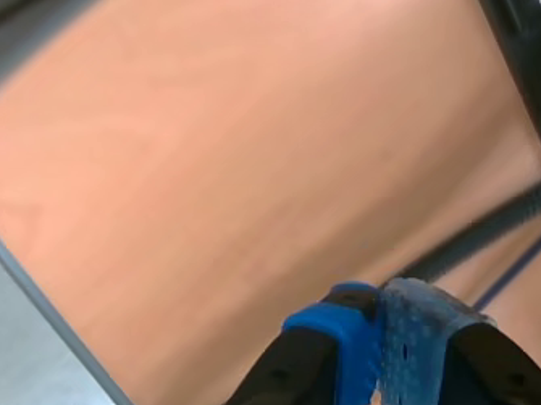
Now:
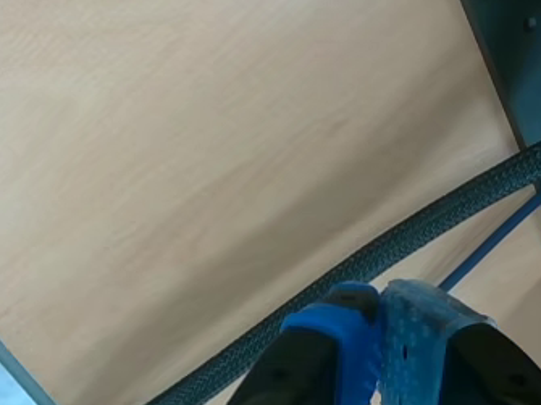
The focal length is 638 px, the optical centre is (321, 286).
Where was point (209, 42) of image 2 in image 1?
[274, 84]
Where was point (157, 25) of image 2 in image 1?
[230, 70]
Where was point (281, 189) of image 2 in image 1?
[338, 211]
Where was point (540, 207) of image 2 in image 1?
out of view
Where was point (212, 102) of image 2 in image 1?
[277, 135]
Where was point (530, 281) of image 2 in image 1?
out of view
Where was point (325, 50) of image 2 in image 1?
[376, 87]
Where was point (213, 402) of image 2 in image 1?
out of view
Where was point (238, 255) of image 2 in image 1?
[299, 272]
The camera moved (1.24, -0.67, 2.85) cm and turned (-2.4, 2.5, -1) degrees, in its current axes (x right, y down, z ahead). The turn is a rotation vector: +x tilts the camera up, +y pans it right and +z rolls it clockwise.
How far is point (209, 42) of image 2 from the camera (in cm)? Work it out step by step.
Same point in image 1: (274, 84)
Lens distortion: small
Without the rotation = (274, 84) rotated by (2.4, -2.5, 1) degrees = (249, 52)
Parallax in x = 249 − 209 = 40 px
Pixels from centre = 249 − 321 = -72 px
Depth = (focal length × move right − pixels from centre × move ahead) / parallax = (638 × 1.24 − (-72) × 2.85) / 40 = (791.12 − (-205.2)) / 40 = 996.32 / 40 = 24.9 cm
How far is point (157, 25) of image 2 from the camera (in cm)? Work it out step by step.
Same point in image 1: (230, 70)
Lens distortion: small
Without the rotation = (230, 70) rotated by (2.4, -2.5, 1) degrees = (204, 36)
Parallax in x = 204 − 157 = 47 px
Pixels from centre = 204 − 321 = -117 px
Depth = (focal length × move right − pixels from centre × move ahead) / parallax = (638 × 1.24 − (-117) × 2.85) / 47 = (791.12 − (-333.45)) / 47 = 1124.57 / 47 = 23.9 cm
